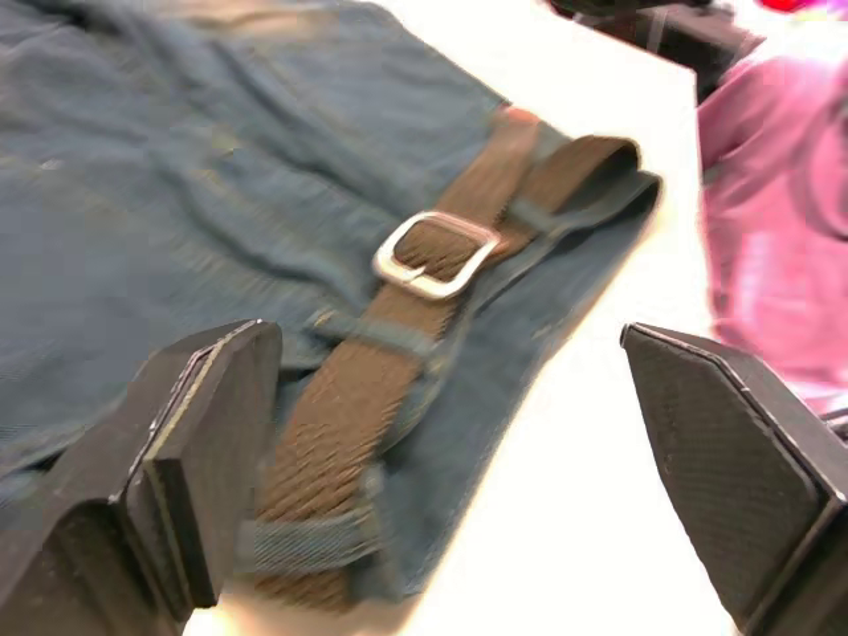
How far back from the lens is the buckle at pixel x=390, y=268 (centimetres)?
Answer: 23.7 centimetres
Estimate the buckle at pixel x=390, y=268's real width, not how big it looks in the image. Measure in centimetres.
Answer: 4.5 centimetres
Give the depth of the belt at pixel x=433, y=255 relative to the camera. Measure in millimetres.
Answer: 246 millimetres
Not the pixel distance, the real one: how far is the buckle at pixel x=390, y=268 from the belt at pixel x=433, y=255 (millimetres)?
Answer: 23 millimetres
